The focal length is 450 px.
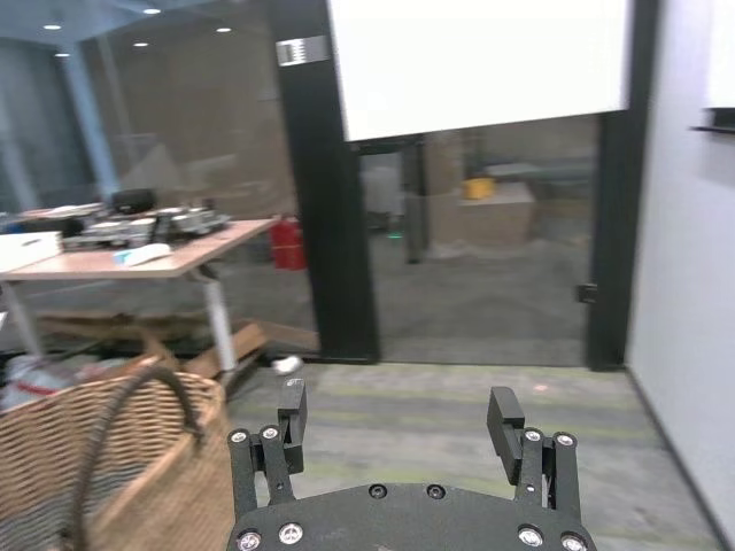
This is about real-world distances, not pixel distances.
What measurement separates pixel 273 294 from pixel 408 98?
3.570 ft

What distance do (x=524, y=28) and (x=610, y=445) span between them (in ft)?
4.661

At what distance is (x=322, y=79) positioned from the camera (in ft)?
5.598

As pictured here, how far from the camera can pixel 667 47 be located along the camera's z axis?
4.459 feet

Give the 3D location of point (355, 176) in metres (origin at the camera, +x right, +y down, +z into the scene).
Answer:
(-0.048, -0.408, 1.817)

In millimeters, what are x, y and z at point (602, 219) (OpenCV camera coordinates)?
(860, -213, 1648)

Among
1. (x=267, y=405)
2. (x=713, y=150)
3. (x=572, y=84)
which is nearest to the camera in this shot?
(x=713, y=150)

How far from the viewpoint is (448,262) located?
192.5 centimetres

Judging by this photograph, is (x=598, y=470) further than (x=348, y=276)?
No

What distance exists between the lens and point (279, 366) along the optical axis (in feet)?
7.031

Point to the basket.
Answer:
(92, 458)

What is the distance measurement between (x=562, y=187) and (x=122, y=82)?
1.953m

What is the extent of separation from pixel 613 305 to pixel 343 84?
134.3cm

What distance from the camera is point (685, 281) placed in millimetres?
1313

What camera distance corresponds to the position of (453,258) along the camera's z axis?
1.912 meters

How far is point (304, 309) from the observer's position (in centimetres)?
215.8

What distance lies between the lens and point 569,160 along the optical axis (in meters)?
1.618

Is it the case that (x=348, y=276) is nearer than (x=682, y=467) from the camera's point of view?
No
